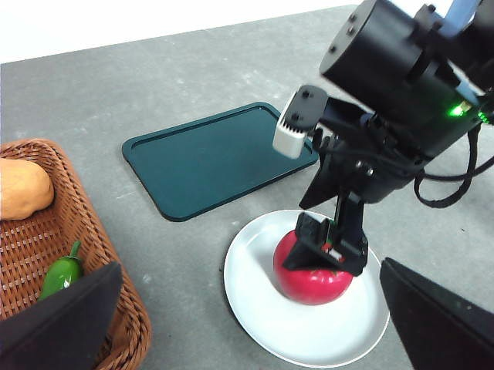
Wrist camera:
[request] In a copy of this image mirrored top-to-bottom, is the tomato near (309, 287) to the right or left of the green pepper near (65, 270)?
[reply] right
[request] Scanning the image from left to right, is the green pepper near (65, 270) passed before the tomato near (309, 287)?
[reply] yes
